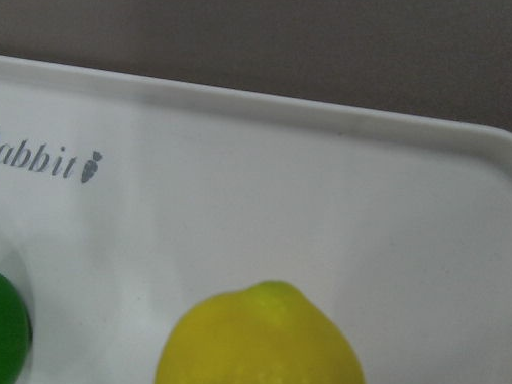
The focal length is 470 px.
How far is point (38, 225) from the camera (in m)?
0.236
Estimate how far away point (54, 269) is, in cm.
23.3
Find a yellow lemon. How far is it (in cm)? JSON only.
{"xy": [254, 356], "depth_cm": 15.5}
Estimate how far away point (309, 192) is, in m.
0.195
